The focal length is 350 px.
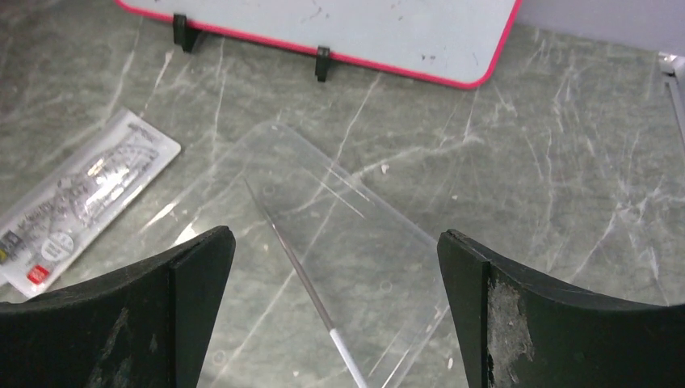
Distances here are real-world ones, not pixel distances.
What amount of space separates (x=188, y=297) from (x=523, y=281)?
0.097m

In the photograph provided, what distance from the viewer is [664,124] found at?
1.368 feet

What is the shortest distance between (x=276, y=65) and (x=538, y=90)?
313mm

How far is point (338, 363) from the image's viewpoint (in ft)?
0.943

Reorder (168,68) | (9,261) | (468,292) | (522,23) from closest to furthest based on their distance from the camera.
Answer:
(468,292) → (9,261) → (168,68) → (522,23)

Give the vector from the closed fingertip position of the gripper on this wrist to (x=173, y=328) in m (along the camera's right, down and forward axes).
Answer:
(-0.045, 0.020, -0.049)

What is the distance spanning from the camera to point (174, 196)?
33.1 centimetres

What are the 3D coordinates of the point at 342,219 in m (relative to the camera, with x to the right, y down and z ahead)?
(-0.006, 0.026, 0.336)

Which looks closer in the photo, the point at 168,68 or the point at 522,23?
the point at 168,68

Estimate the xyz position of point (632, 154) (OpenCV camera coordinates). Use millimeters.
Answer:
(324, -43, 396)

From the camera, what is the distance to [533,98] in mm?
415

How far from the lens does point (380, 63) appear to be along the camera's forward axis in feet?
1.256

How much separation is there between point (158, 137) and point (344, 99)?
0.642 ft

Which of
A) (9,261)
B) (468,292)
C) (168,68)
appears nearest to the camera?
(468,292)

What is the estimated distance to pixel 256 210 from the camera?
332mm

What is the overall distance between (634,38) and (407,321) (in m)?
0.478

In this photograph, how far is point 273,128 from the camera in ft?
1.206

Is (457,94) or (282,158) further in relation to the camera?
(457,94)

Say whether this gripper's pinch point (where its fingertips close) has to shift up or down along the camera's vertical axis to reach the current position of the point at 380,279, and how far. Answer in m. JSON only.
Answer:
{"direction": "down", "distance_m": 0.060}

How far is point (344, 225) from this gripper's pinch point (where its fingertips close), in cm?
18.5

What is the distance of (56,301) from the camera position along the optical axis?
72mm

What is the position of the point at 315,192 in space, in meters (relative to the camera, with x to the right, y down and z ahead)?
(-0.033, 0.000, 0.344)

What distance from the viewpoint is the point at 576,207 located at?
1.189 ft

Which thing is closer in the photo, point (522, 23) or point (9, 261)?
point (9, 261)

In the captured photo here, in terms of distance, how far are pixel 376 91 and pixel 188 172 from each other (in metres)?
0.217

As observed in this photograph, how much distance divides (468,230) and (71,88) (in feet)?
1.430

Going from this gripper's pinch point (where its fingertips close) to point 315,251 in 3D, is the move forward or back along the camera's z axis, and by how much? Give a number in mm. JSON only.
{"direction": "forward", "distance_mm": 172}
